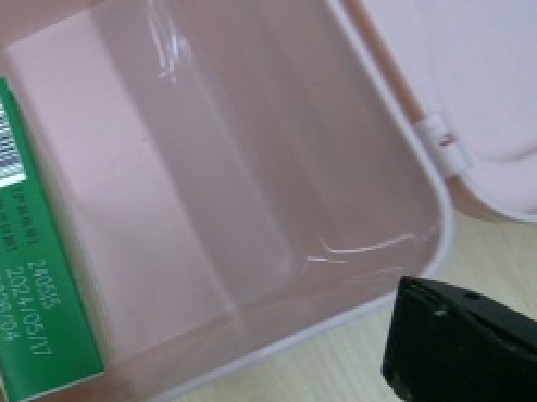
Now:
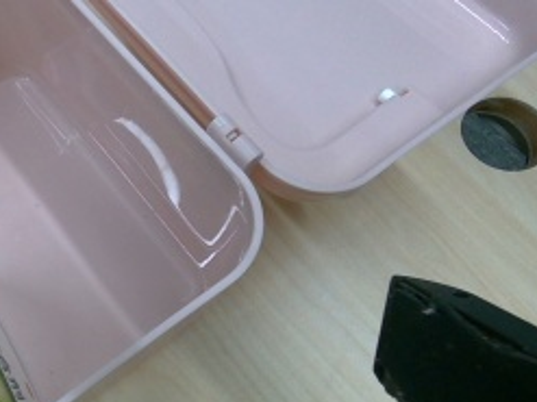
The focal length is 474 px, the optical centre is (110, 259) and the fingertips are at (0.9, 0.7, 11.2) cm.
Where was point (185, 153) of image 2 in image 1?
[371, 138]
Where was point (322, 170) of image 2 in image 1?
[509, 189]
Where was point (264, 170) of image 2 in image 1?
[459, 182]
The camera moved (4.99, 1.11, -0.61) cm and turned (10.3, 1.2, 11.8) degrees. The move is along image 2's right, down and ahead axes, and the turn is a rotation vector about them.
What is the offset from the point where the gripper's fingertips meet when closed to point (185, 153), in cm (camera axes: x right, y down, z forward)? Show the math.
Match in image 1: (371, 138)
Lens distortion: small
Corrected for the turn = (371, 138) rotated by (-10.3, -1.2, -11.8) degrees = (329, 179)
Parallax in x = 329 - 185 = 144 px
Pixels from centre = 329 - 110 = 219 px
Depth = (focal length · move right - pixels from centre · move ahead) / parallax = (474 · 4.99 - 219 · (-0.61)) / 144 = (2365.26 - (-133.59)) / 144 = 2498.85 / 144 = 17.4 cm
Right of the camera = (x - centre x) · depth / focal length = (185 - 110) · 17.4 / 474 = 2.8 cm
Down from the camera = (y - centre y) · depth / focal length = (153 - 259) · 17.4 / 474 = -3.9 cm
Offset = (right, down, depth) - fingertips = (2.8, -3.9, 17.4) - (0.9, 0.7, 11.2) = (1.9, -4.6, 6.2) cm
Would closing now pinch that exact spot? no
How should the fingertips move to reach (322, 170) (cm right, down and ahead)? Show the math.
Match in image 1: (509, 189)
Lens distortion: small
Corrected for the turn = (509, 189) rotated by (-10.3, -1.2, -11.8) degrees = (470, 199)
Parallax in x = 470 - 322 = 148 px
Pixels from centre = 470 - 110 = 360 px
Depth = (focal length · move right - pixels from centre · move ahead) / parallax = (474 · 4.99 - 360 · (-0.61)) / 148 = (2365.26 - (-219.6)) / 148 = 2584.86 / 148 = 17.5 cm
Right of the camera = (x - centre x) · depth / focal length = (322 - 110) · 17.5 / 474 = 7.8 cm
Down from the camera = (y - centre y) · depth / focal length = (170 - 259) · 17.5 / 474 = -3.3 cm
Offset = (right, down, depth) - fingertips = (7.8, -3.3, 17.5) - (0.9, 0.7, 11.2) = (6.9, -4.0, 6.3) cm
Would closing now pinch that exact spot? no
